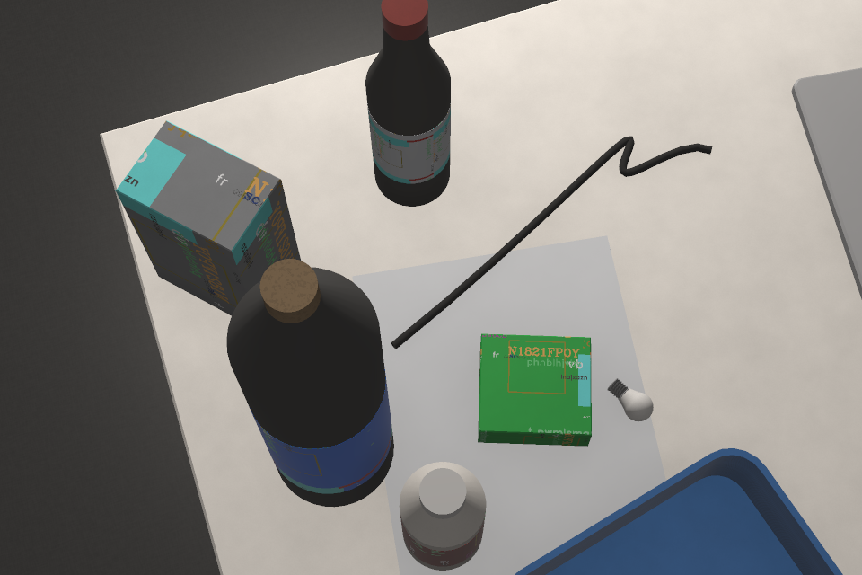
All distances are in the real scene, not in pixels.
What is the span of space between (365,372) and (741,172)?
442mm

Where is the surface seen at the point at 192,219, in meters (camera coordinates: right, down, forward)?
(-0.158, -0.045, 0.889)

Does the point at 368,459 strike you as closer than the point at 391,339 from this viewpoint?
Yes

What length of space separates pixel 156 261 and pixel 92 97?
4.065ft

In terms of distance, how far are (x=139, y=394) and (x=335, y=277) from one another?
1267mm

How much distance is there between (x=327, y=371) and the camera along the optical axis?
73.7 cm

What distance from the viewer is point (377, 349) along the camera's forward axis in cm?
76.3

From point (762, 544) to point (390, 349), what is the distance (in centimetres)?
30.4

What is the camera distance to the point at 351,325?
741 mm

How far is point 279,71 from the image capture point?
2.17m

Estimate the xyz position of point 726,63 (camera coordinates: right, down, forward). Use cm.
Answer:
(24.3, -18.4, 110.5)

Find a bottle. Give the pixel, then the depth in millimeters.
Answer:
(443, 515), 848 millimeters

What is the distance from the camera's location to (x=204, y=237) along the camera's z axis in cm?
88.5

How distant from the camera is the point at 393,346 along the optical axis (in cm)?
101.2

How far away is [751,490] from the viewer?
0.95 meters

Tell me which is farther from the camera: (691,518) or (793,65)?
(793,65)

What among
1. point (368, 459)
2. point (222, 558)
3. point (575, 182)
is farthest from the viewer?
point (575, 182)

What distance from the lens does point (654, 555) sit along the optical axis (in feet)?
3.11
